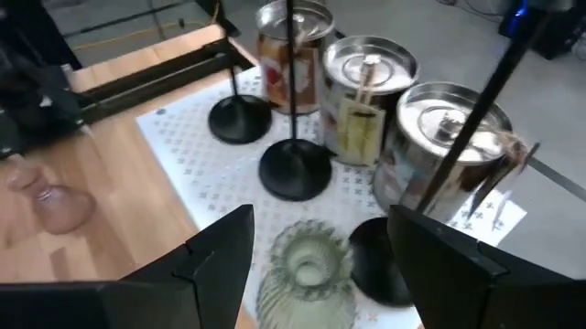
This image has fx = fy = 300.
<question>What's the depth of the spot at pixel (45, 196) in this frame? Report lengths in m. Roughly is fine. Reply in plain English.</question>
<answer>Depth: 0.38 meters.</answer>
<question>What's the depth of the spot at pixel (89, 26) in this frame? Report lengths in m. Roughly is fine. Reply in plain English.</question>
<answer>Depth: 2.46 meters.</answer>
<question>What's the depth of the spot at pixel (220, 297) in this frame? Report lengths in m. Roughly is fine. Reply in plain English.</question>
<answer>Depth: 0.07 meters.</answer>
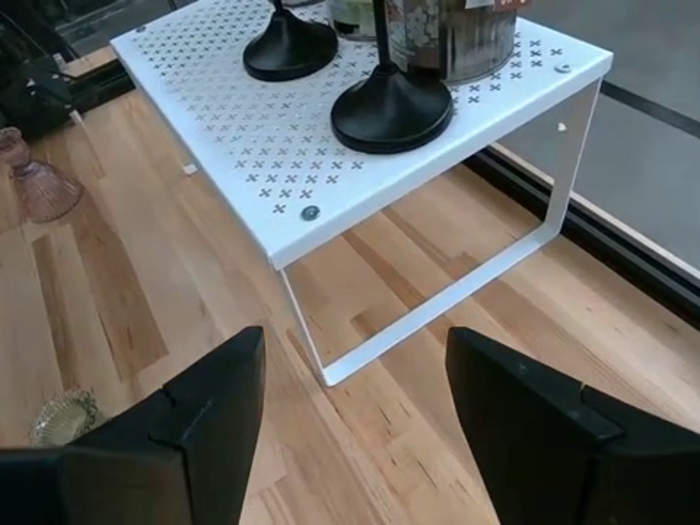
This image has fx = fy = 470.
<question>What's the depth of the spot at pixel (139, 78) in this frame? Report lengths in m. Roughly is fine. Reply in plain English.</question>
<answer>Depth: 0.35 meters.</answer>
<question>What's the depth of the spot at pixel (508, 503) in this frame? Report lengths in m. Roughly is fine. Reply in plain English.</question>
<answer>Depth: 0.08 meters.</answer>
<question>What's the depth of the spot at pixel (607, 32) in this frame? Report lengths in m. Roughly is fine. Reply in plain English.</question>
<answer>Depth: 2.13 meters.</answer>
